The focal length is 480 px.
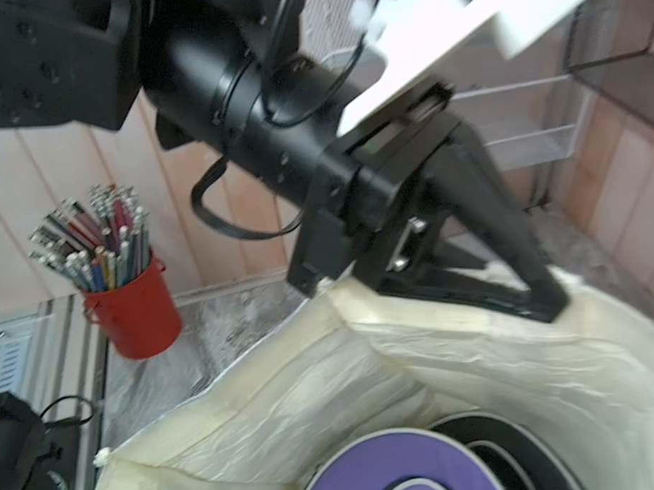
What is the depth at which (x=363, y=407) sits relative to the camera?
13.92 inches

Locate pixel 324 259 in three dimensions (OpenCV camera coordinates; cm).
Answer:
(-0.1, 0.6, 19.7)

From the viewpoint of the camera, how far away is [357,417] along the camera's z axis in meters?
0.365

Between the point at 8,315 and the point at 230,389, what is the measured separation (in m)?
0.628

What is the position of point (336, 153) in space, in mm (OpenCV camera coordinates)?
(4, -32, 187)

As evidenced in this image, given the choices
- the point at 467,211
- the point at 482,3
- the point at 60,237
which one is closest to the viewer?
the point at 482,3

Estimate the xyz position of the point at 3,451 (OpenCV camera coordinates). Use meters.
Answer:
(-0.255, 0.155, 0.388)

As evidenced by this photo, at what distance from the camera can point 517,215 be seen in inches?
7.42

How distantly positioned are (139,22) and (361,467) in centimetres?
29.9

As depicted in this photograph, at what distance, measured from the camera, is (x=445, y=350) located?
254 mm

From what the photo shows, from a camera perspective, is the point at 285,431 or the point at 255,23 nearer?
the point at 255,23

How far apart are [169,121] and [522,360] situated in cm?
20.3

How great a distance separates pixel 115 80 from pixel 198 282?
556mm

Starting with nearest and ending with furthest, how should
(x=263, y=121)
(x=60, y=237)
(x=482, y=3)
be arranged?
(x=482, y=3), (x=263, y=121), (x=60, y=237)

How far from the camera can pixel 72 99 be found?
213 millimetres

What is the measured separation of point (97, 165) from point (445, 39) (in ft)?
1.855

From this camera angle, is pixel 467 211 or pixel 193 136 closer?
pixel 467 211

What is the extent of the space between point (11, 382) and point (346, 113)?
63.0 centimetres

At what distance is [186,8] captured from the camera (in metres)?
0.218

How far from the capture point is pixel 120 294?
0.576 m

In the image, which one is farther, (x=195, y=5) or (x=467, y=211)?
(x=195, y=5)

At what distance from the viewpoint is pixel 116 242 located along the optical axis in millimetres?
570

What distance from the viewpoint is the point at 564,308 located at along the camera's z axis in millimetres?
197
